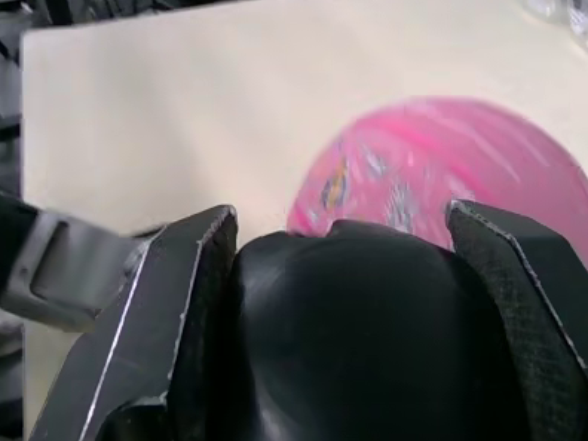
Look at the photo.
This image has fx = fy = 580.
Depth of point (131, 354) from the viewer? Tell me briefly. That's 62mm.
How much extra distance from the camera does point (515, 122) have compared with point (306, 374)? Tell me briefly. Just about 228mm.
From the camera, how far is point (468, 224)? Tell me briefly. It's about 89mm away.
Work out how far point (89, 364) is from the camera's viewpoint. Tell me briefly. 61mm or so.
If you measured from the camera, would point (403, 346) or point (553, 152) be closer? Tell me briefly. It looks like point (403, 346) is nearer.
